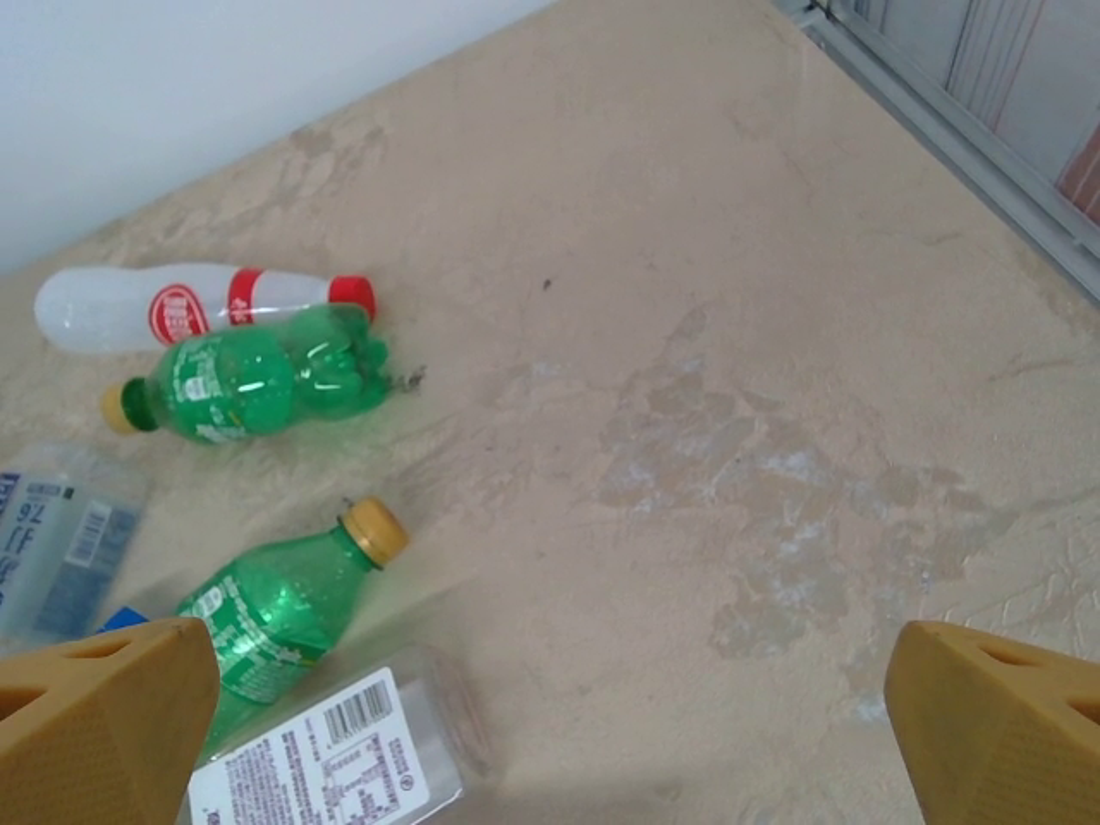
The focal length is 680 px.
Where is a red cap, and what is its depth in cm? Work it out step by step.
Position in the image: (349, 287)
Edges: (331, 282), (375, 301)
Size in pixels = √((375 − 331)² + (301 − 282)²) = 48 px
True size ≈ 2.7 cm
Distance from the camera = focal length × true size ÷ size in pixels = 680 × 2.7 ÷ 48 = 38.3 cm
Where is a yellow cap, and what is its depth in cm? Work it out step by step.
Position in the image: (368, 523)
Edges: (355, 504), (395, 555)
Size in pixels = √((395 − 355)² + (555 − 504)²) = 65 px
True size ≈ 2.9 cm
Distance from the camera = focal length × true size ÷ size in pixels = 680 × 2.9 ÷ 65 = 30.3 cm
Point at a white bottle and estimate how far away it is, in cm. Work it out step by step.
Position in the image: (90, 308)
Edges: (35, 312), (373, 300)
Size in pixels = √((373 − 35)² + (312 − 300)²) = 338 px
True size ≈ 20.9 cm
Distance from the camera = focal length × true size ÷ size in pixels = 680 × 20.9 ÷ 338 = 42.0 cm
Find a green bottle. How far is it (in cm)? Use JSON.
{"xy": [238, 382], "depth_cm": 34.0}
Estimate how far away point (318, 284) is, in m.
0.39
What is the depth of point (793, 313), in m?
0.34
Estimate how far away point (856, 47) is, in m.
0.45
